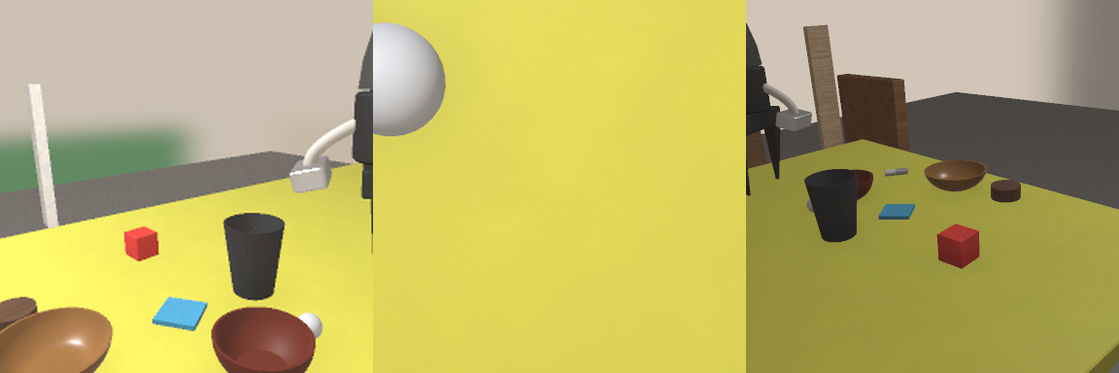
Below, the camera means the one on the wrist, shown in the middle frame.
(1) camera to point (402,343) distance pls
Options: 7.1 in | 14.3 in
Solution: 7.1 in
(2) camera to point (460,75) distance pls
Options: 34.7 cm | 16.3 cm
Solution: 16.3 cm
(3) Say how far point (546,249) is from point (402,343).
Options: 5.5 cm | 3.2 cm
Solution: 5.5 cm
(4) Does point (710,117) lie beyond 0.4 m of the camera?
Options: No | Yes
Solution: No
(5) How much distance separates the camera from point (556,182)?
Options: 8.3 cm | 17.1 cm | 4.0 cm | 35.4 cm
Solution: 17.1 cm
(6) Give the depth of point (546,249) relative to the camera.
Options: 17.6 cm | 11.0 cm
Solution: 17.6 cm
